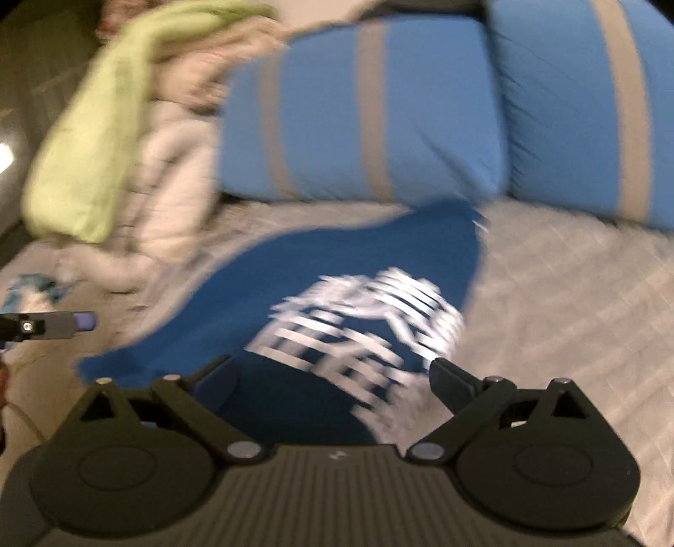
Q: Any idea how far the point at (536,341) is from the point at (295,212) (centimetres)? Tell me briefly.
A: The distance of the point at (536,341) from the point at (295,212) is about 49.8 centimetres.
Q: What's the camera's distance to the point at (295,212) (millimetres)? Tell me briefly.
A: The range from the camera to the point at (295,212) is 614 millimetres.
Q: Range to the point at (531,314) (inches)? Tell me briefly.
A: The camera sees the point at (531,314) at a depth of 10.0 inches.
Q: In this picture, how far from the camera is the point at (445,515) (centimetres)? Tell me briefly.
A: The point at (445,515) has a depth from the camera of 4.0 centimetres.
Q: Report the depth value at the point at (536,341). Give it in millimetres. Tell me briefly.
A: The camera sees the point at (536,341) at a depth of 230 millimetres.
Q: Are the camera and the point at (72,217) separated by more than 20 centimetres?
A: Yes
